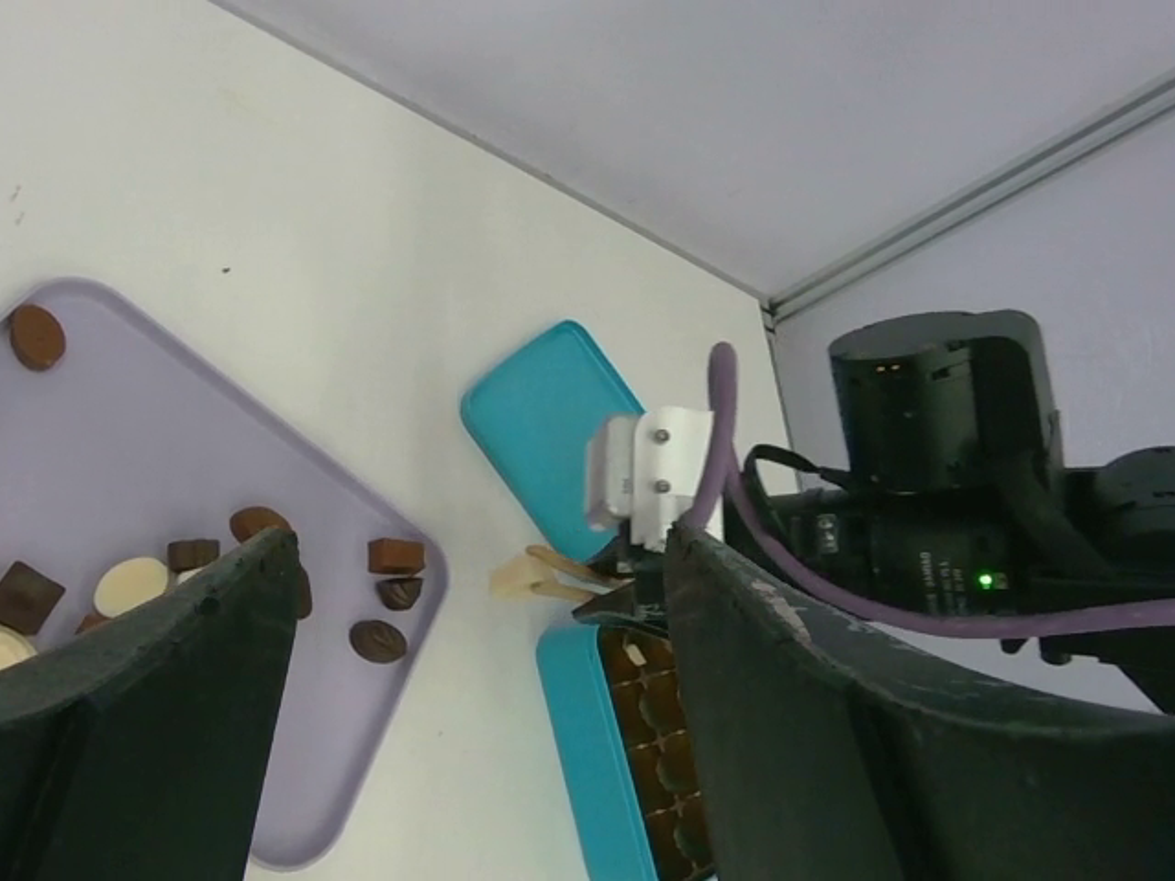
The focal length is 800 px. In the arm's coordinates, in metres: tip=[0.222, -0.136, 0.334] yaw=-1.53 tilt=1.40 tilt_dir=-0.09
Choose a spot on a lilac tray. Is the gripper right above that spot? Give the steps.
Lilac tray: pixel (123, 448)
Where the gripper would land: (84, 733)
Offset right in the picture: about -0.011 m, after correcting for the viewing angle (in raw pixels, the point is right of the landing spot)
Offset up in the picture: about 0.150 m
Picture right, in the arm's axes = (cos(yaw), sin(yaw)) = (cos(-1.53), sin(-1.53)) = (0.041, -0.999)
Picture up, in the arm's axes = (-sin(yaw), cos(yaw)) = (0.999, 0.041)
Move = offset right * picture right + offset up * picture up = -0.011 * (0.041, -0.999) + 0.150 * (0.999, 0.041) = (0.149, 0.017) m
New position = tip + move = (0.222, -0.136) + (0.149, 0.017) = (0.371, -0.119) m
Distance to move = sqrt(0.149^2 + 0.017^2) = 0.150 m
Lined up (within 0.02 m)? 0.150 >= 0.02, so no
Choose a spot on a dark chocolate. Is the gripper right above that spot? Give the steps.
Dark chocolate: pixel (377, 641)
Where the gripper would land: (84, 733)
Offset right in the picture: about 0.150 m
Offset up in the picture: about 0.062 m
Picture right, in the arm's axes = (cos(yaw), sin(yaw)) = (cos(-1.53), sin(-1.53)) = (0.041, -0.999)
Picture up, in the arm's axes = (-sin(yaw), cos(yaw)) = (0.999, 0.041)
Move = offset right * picture right + offset up * picture up = 0.150 * (0.041, -0.999) + 0.062 * (0.999, 0.041) = (0.068, -0.147) m
New position = tip + move = (0.222, -0.136) + (0.068, -0.147) = (0.290, -0.283) m
Distance to move = sqrt(0.068^2 + (-0.147)^2) = 0.162 m
Lined up (within 0.02 m)? 0.162 >= 0.02, so no
